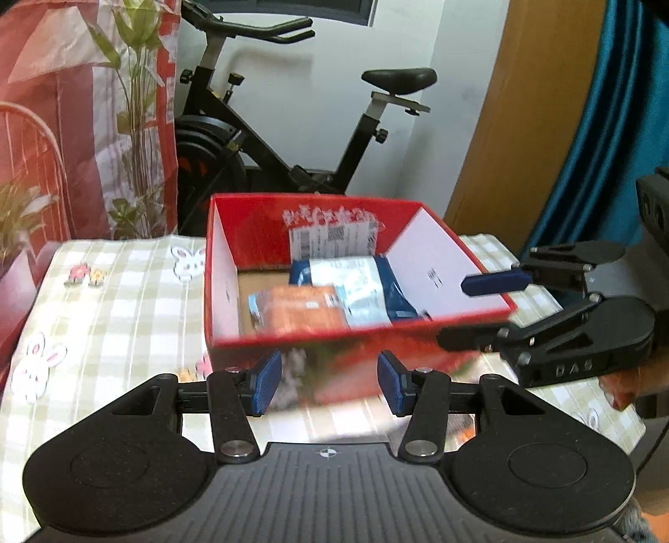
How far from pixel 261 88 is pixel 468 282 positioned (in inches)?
47.78

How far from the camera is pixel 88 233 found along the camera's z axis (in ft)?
1.70

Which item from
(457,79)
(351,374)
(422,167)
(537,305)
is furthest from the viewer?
(422,167)

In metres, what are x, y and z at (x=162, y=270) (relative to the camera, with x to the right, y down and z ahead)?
(-0.252, -0.018, 0.425)

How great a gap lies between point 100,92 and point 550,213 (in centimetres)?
120.4

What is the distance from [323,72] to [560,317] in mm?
1269

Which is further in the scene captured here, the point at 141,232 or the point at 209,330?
the point at 141,232

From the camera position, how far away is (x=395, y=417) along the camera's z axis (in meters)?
0.31

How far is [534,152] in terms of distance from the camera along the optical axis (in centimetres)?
68.0

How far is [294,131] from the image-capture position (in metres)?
1.20

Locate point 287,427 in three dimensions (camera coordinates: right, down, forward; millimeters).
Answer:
(-42, 146, 289)

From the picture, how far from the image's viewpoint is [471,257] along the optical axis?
363 mm

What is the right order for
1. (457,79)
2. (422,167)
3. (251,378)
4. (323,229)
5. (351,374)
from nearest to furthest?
(251,378)
(351,374)
(323,229)
(457,79)
(422,167)

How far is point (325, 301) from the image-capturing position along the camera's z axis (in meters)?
0.34

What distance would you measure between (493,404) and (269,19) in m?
1.40

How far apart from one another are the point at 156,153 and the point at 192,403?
89.3cm

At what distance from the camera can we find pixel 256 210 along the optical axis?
38.7 centimetres

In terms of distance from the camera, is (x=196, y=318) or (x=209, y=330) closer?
(x=209, y=330)

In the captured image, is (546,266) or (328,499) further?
(546,266)

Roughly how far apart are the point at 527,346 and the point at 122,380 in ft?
1.23

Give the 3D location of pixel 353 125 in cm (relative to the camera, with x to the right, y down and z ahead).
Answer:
(10.2, -66.3, 120.5)

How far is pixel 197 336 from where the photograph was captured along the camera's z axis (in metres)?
0.35

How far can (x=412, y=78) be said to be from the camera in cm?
78.5
